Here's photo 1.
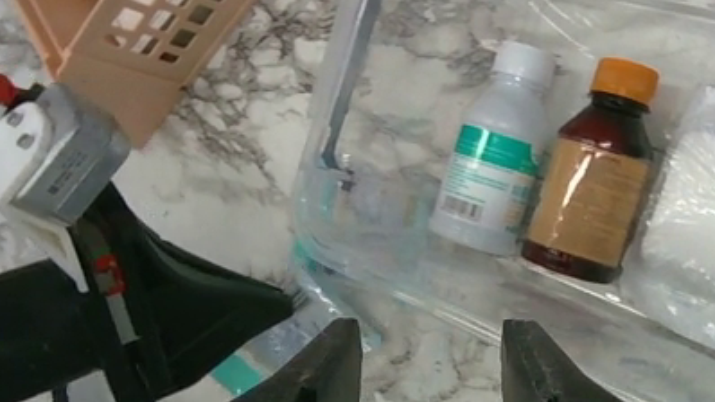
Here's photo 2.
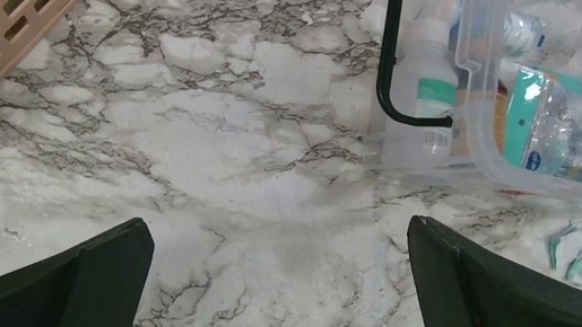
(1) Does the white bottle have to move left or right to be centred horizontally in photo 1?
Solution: left
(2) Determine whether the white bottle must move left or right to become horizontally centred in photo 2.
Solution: left
